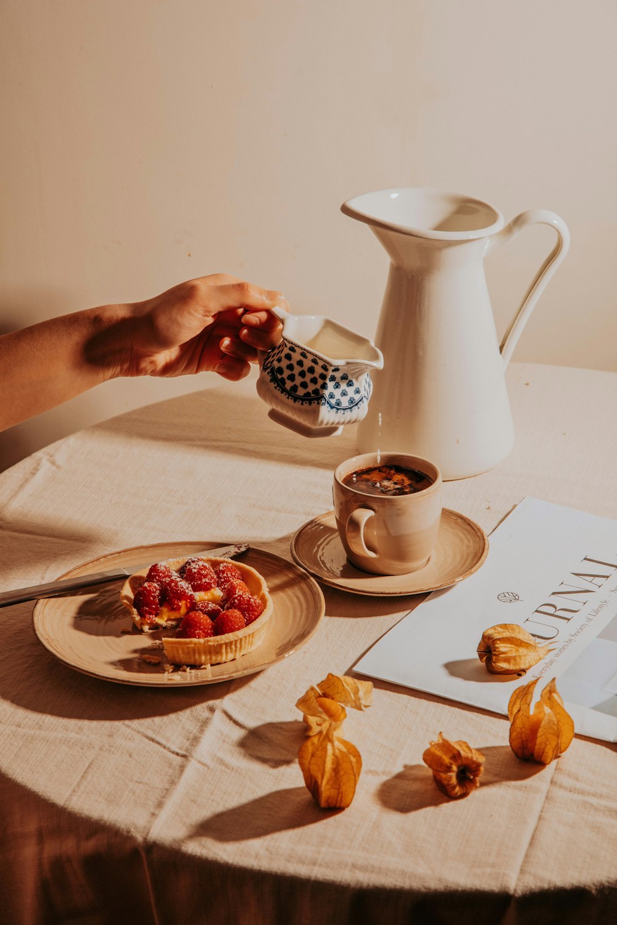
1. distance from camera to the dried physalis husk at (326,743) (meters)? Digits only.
0.802
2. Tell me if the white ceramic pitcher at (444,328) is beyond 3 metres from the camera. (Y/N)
N
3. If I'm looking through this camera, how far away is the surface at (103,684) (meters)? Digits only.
0.896
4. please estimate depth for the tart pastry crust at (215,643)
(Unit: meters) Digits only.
0.891
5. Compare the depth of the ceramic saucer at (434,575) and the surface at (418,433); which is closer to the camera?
ceramic saucer at (434,575)
